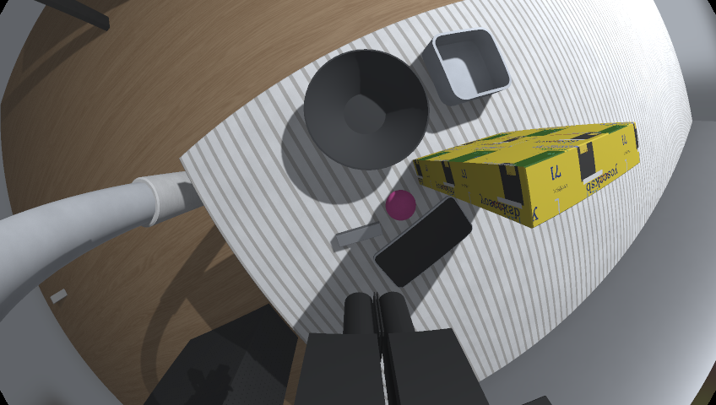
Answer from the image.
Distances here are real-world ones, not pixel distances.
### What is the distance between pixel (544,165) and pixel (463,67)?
29.3 centimeters

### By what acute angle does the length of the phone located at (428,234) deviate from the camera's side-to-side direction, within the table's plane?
39 degrees

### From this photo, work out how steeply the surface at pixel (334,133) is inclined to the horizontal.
45 degrees

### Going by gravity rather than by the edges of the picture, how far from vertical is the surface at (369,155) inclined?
44 degrees

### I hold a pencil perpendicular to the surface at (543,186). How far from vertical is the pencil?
0 degrees

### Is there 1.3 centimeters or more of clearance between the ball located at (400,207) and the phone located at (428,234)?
Yes

